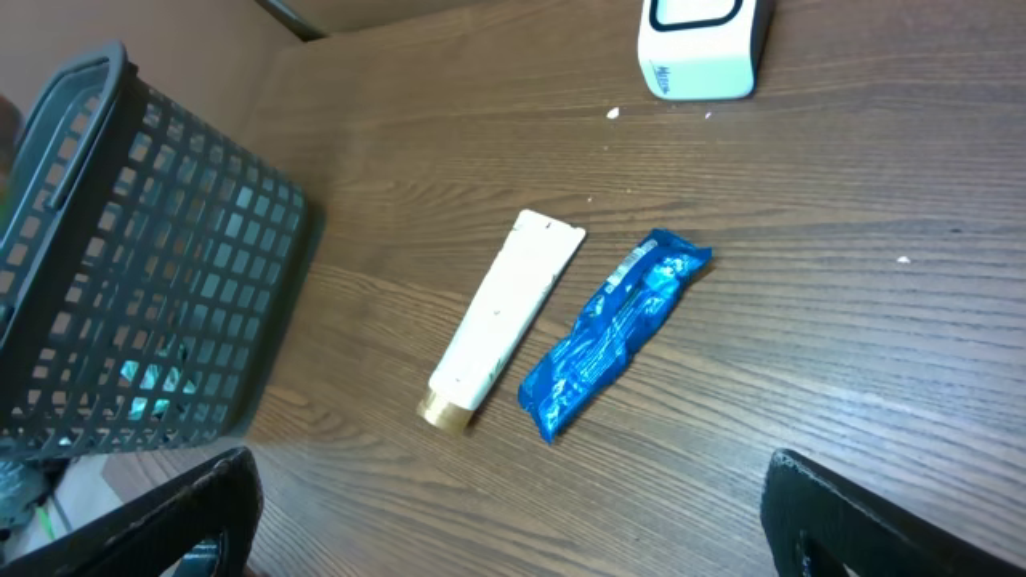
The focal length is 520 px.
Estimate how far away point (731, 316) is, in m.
0.382
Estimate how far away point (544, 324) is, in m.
0.468
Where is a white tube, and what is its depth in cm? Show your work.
Location: (542, 241)
Edges: (440, 426), (554, 220)
Size in pixels = √((554 - 440)² + (426 - 220)²) = 235 px
Physical size ≈ 21.1 cm
Distance from the camera = focal length · physical size / size in pixels = 520 · 21.1 / 235 = 46.7 cm
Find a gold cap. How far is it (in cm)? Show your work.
Location: (446, 415)
Edges: (422, 402), (466, 425)
Size in pixels = √((466 - 422)² + (425 - 402)²) = 50 px
Physical size ≈ 4.4 cm
Distance from the camera = focal length · physical size / size in pixels = 520 · 4.4 / 50 = 45.8 cm
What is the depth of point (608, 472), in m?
0.397
